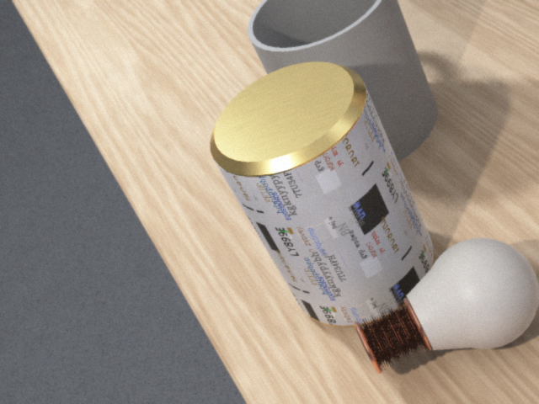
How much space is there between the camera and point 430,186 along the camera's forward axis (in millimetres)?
515

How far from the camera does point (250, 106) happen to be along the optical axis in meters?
0.434

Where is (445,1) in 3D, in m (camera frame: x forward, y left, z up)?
(0.640, -0.117, 0.133)

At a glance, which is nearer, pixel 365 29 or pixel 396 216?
pixel 396 216

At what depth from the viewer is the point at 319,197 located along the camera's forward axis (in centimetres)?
40.7

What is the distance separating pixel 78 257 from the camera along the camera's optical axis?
1.705m

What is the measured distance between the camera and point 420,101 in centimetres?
53.5

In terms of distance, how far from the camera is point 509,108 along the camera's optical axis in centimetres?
53.5

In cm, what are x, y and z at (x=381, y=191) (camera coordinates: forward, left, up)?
(42.3, -4.9, 0.5)

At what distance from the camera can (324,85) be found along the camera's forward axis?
0.422 meters

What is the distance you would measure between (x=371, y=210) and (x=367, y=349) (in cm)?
6.0

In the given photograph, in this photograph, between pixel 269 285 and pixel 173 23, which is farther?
pixel 173 23

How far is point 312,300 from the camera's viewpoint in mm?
457

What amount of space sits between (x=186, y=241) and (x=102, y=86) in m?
0.230

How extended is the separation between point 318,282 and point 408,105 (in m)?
0.134

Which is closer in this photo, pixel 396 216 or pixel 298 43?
pixel 396 216

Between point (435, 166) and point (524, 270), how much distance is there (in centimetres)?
13.4
